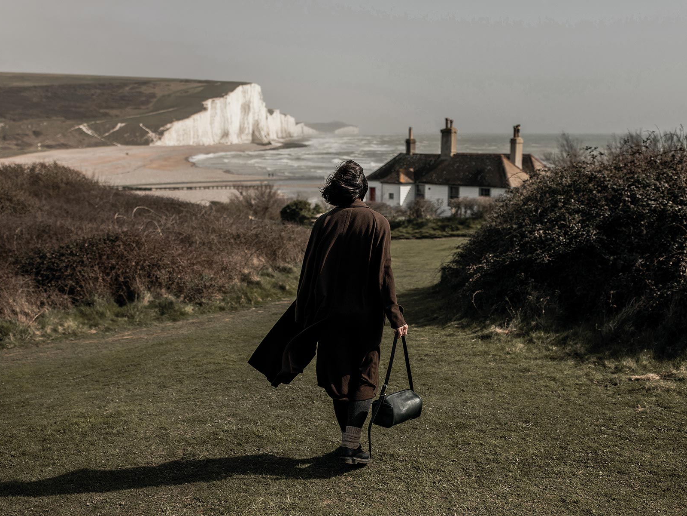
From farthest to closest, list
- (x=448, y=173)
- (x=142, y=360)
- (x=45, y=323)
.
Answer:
(x=448, y=173) > (x=45, y=323) > (x=142, y=360)

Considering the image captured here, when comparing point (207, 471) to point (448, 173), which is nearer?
point (207, 471)

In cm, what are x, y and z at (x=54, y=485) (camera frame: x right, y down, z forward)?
(-200, 157, 439)

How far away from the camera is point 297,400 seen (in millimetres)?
6320

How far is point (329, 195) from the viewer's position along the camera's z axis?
4463 millimetres

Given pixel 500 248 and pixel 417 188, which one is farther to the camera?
pixel 417 188

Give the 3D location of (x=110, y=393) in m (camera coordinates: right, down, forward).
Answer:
(-2.52, 1.46, 6.86)

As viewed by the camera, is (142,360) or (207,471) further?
(142,360)

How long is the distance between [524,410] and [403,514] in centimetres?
238

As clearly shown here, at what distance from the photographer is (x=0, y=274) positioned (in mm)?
11445

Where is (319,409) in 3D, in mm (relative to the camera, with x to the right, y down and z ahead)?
(-230, 1434, 5992)

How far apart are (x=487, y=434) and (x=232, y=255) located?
35.0 ft

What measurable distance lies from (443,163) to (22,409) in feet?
135

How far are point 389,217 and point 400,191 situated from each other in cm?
1148

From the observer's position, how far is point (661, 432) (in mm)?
5067

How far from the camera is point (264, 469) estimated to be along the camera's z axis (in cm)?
455

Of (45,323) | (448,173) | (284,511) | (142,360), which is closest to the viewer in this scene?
(284,511)

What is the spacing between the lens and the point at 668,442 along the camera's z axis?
16.0 ft

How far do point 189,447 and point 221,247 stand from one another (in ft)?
34.6

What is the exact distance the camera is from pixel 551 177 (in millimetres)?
10422

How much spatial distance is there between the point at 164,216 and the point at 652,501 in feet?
52.7

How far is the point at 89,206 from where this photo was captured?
20285 mm

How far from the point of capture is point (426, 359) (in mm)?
7830
